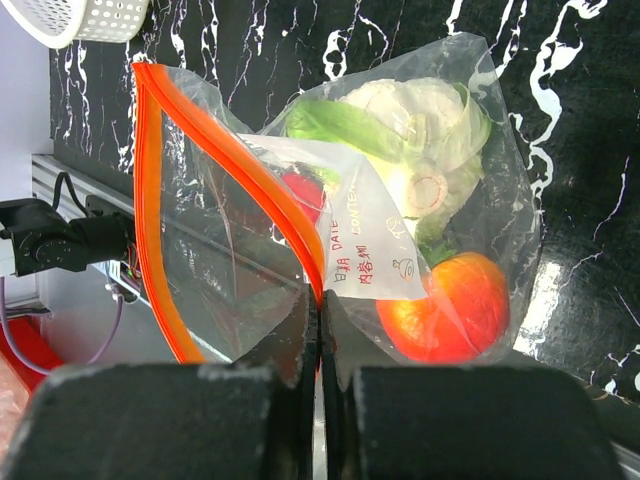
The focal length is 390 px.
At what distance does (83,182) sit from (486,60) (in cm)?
59.2

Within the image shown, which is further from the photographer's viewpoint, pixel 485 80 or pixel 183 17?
pixel 183 17

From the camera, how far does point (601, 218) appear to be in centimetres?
24.9

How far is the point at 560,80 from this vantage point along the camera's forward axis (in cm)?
25.0

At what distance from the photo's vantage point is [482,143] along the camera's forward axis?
0.888 feet

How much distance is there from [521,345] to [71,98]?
685 mm

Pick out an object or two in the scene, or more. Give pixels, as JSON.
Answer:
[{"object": "orange zip strip", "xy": [149, 199]}, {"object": "white label", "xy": [370, 250]}, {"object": "pale cabbage", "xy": [421, 130]}]

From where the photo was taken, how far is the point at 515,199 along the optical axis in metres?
0.28

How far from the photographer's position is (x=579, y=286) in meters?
0.26

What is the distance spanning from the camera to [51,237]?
44.6 cm

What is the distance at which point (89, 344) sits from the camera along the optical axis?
682 mm

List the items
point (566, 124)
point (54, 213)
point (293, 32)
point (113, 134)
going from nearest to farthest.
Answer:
point (566, 124) < point (293, 32) < point (54, 213) < point (113, 134)

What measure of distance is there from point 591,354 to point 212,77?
42.6cm

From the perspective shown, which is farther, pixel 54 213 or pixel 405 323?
pixel 54 213

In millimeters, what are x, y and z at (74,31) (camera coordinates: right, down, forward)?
(-261, -222, 405)

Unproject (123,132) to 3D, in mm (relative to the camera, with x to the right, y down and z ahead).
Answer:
(-273, -152, 530)

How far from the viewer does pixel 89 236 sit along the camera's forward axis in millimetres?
495

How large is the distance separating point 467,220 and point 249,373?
281 millimetres
